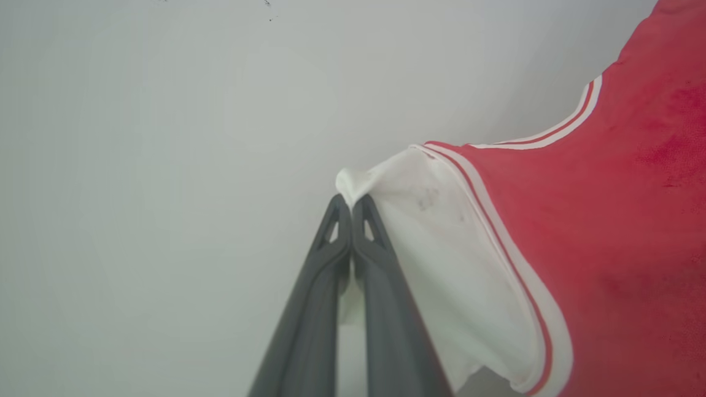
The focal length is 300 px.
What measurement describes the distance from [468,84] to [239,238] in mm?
372

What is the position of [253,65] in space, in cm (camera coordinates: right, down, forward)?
(-11.3, -15.2, 33.6)

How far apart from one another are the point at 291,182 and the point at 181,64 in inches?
7.17

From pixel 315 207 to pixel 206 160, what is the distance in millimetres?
147

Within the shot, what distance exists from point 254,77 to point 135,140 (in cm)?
15.3

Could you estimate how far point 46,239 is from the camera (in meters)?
0.36

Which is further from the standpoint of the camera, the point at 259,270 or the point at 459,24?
the point at 259,270

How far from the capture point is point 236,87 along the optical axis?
0.34 m

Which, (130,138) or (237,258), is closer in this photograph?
(130,138)

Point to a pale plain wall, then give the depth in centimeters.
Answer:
(158, 121), 33.6 centimeters

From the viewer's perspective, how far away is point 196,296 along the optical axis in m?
0.43

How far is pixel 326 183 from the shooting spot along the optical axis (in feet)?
1.33

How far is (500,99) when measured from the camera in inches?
15.93

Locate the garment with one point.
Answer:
[649,227]

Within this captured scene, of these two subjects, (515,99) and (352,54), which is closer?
(352,54)

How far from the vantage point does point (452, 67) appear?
0.38 meters

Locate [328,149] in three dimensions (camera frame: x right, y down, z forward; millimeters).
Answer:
(-32, -64, 386)

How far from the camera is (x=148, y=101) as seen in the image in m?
0.33

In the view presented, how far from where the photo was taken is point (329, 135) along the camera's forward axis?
37.9 cm
